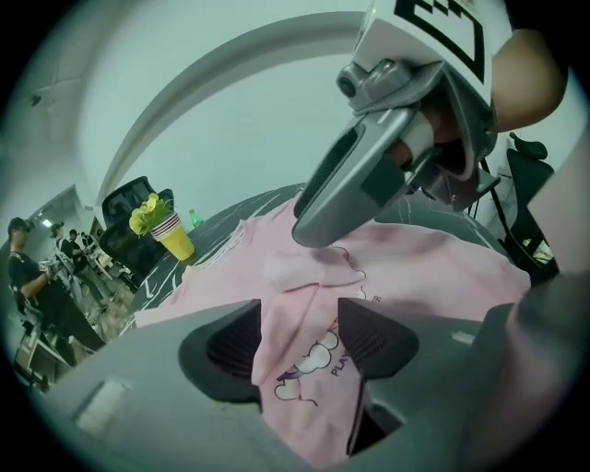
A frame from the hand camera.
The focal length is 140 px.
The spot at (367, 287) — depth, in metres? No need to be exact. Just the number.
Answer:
0.14
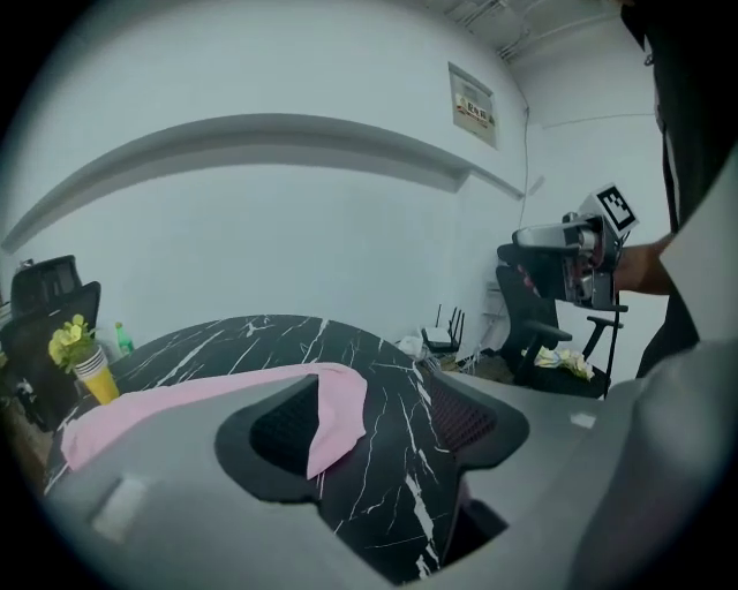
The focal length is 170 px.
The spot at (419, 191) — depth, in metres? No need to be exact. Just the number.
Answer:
0.88
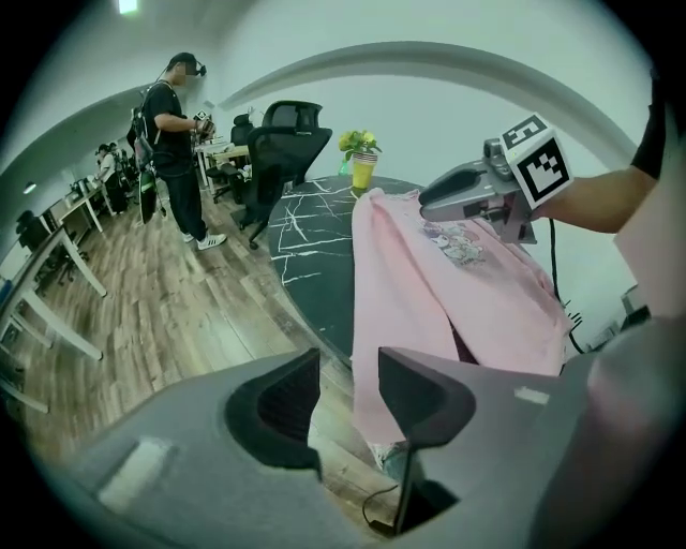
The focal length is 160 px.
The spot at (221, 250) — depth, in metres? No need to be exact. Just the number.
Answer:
1.20
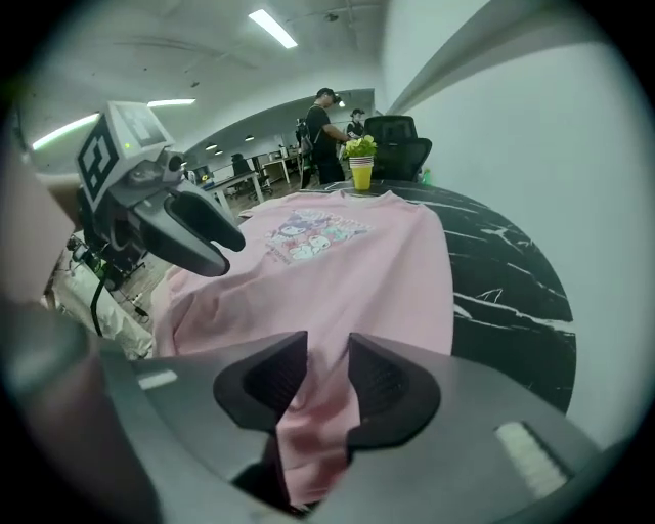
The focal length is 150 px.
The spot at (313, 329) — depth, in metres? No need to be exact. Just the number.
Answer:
0.14
